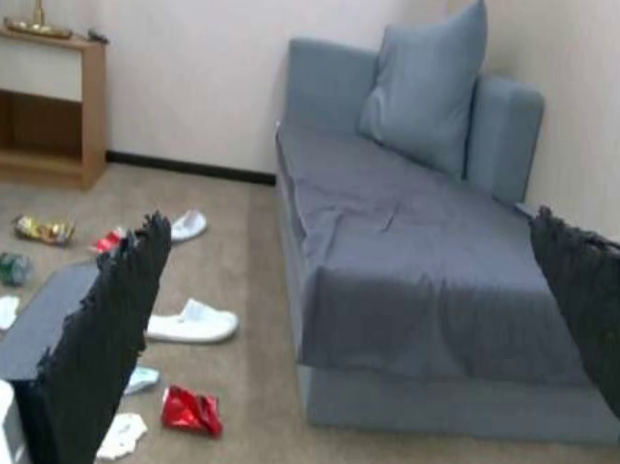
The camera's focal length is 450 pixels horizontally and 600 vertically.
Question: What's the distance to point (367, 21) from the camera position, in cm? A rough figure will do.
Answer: 214 cm

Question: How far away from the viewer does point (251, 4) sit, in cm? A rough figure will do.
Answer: 206 cm

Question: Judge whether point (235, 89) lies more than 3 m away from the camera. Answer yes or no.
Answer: No

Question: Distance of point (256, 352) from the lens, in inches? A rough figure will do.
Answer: 45 in

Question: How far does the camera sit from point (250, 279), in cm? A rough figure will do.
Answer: 144 cm

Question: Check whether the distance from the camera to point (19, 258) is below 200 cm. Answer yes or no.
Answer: Yes

